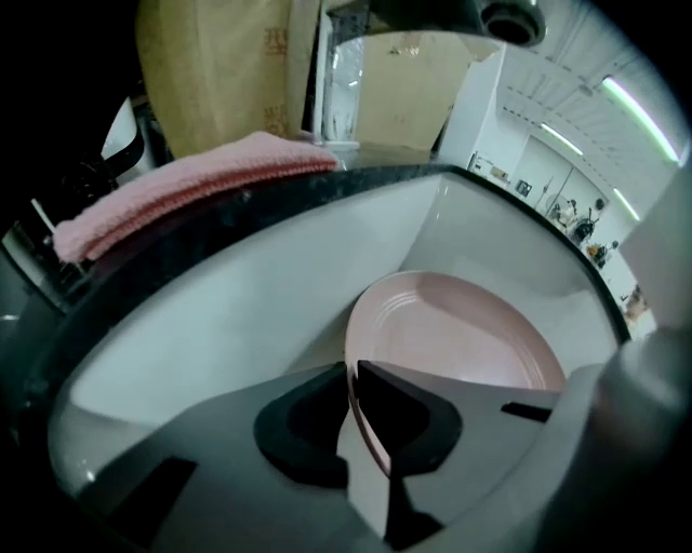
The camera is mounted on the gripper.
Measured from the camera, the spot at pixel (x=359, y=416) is 9.3 cm away.
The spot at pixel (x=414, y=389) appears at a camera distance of 6.3 cm.
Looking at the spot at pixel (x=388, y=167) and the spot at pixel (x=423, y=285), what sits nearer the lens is the spot at pixel (x=388, y=167).
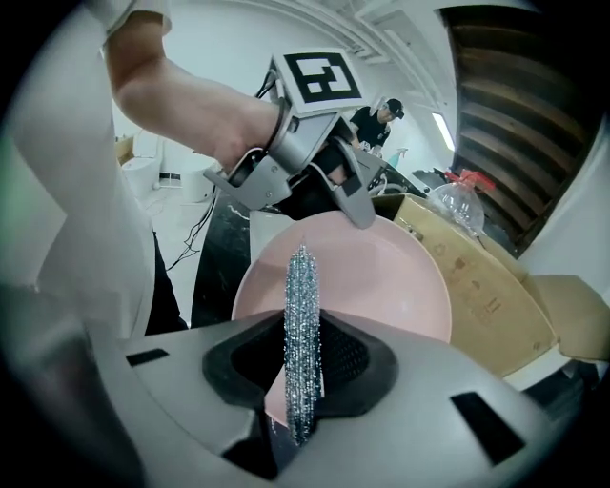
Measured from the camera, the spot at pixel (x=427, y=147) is 224.8 cm away.
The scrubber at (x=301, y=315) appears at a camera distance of 8.9 cm.
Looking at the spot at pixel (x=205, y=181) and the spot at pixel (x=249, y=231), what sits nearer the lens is the spot at pixel (x=249, y=231).
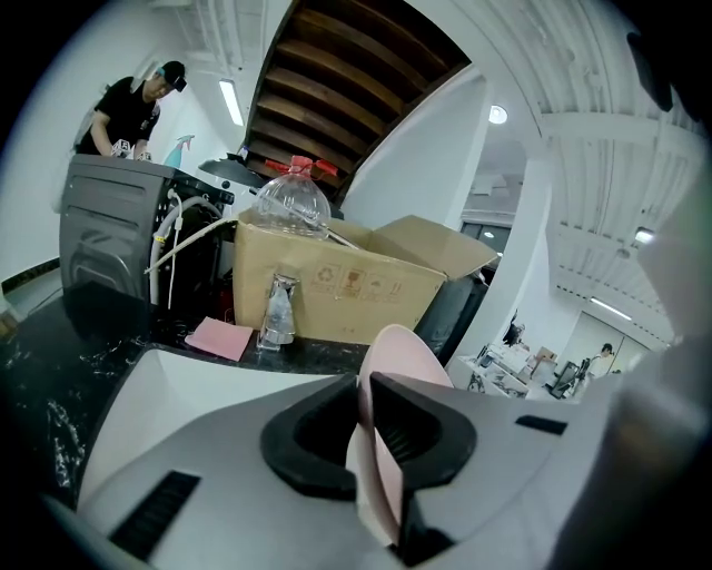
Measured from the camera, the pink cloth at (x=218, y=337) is 25.9 cm away.
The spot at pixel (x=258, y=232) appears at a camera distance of 27.5 cm.
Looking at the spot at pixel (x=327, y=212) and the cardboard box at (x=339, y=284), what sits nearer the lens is the cardboard box at (x=339, y=284).
